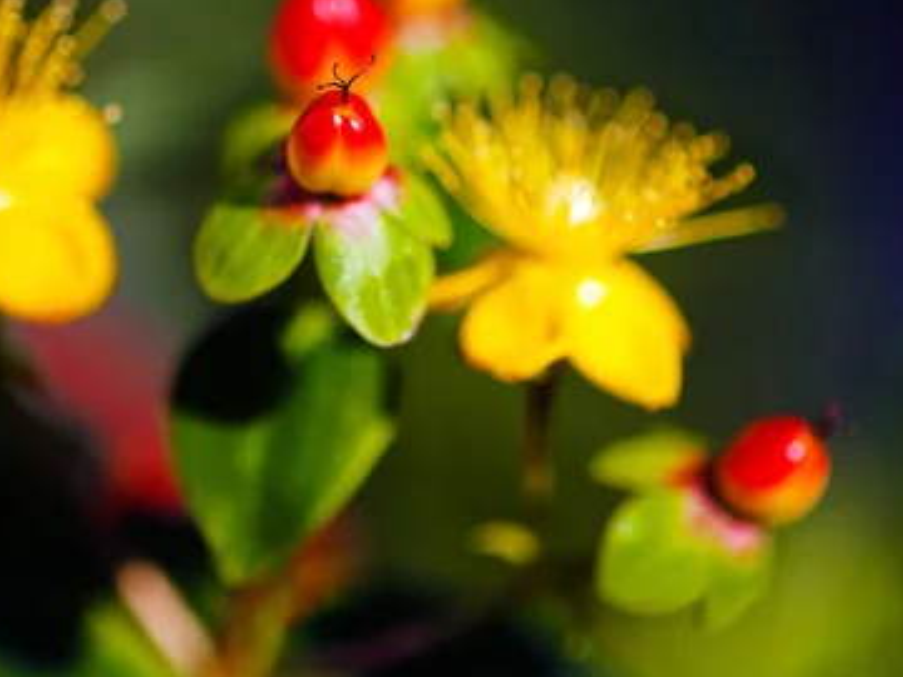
- How wide does the green foliage located at [277, 432] measure?
- 0.6 inches
- Tell me how far it is between the green foliage located at [277, 432] and the yellow petal located at [43, 257].
[A] 1.9 inches [B] 0.9 inches
- [B]
